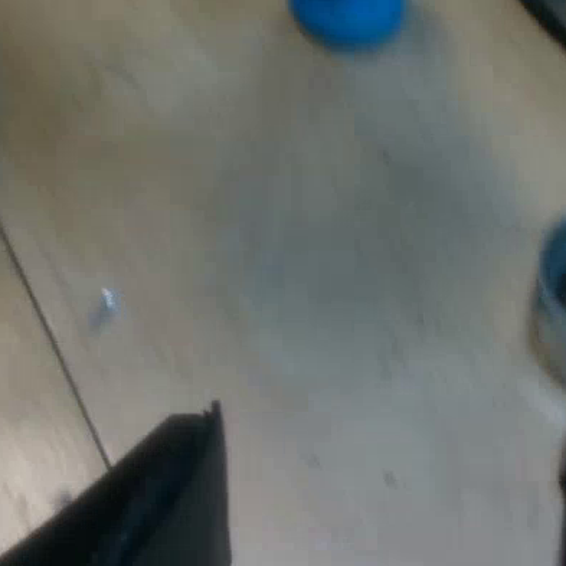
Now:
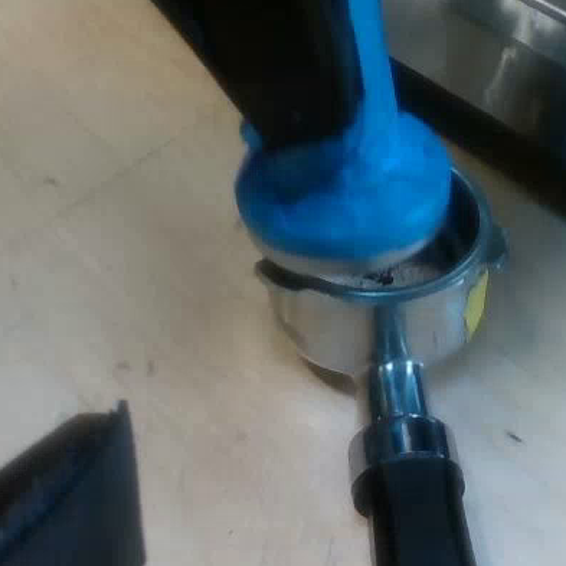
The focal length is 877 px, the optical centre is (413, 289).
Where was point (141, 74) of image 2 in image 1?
[462, 74]
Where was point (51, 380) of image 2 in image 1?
[370, 323]
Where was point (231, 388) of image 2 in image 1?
[486, 358]
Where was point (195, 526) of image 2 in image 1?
[448, 451]
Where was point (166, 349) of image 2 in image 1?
[447, 317]
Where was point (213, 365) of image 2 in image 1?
[477, 338]
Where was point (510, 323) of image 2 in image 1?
out of view
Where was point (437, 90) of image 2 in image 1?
out of view
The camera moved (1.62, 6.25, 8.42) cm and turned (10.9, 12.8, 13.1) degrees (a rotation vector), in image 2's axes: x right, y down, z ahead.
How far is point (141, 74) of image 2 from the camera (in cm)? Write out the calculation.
Match in image 1: (462, 74)
Lens distortion: small
Corrected for the turn = (462, 74) rotated by (-10.9, -12.8, -13.1) degrees = (236, 259)
Disparity in y = 259 - 74 = 185 px
Pixels from centre = 259 - 289 = -30 px
Depth = (focal length × move down - pixels from centre × move ahead) / disparity = (877 × 6.25 - (-30) × 8.42) / 185 = (5481.25 - (-252.6)) / 185 = 5733.85 / 185 = 31.0 cm
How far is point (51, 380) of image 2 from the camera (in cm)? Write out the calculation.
Match in image 1: (370, 323)
Lens distortion: small
Corrected for the turn = (370, 323) rotated by (-10.9, -12.8, -13.1) degrees = (195, 530)
Disparity in y = 530 - 380 = 150 px
Pixels from centre = 530 - 289 = 241 px
Depth = (focal length × move down - pixels from centre × move ahead) / disparity = (877 × 6.25 - 241 × 8.42) / 150 = (5481.25 - 2029.22) / 150 = 3452.03 / 150 = 23.0 cm
